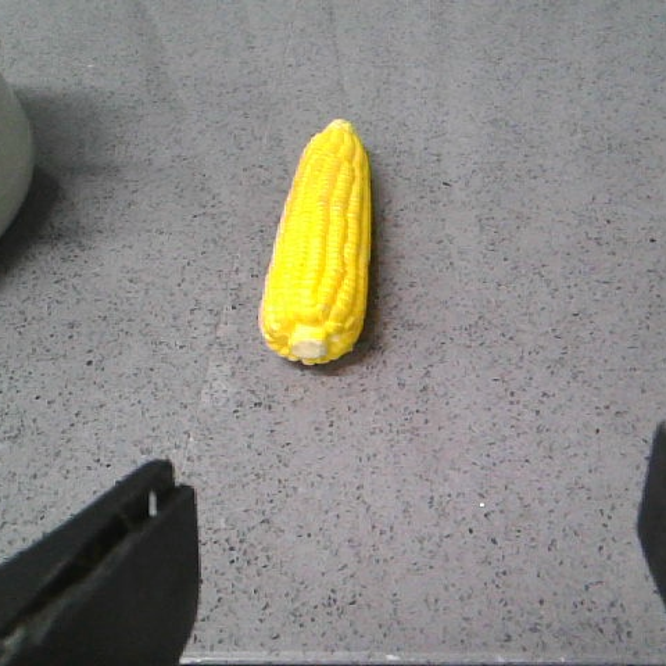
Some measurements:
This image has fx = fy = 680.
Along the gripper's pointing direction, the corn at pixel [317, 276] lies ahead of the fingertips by 8.2 in.
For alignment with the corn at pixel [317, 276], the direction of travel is left.
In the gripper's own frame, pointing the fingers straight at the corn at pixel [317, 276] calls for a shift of 1.7 in left and 0.9 in down.
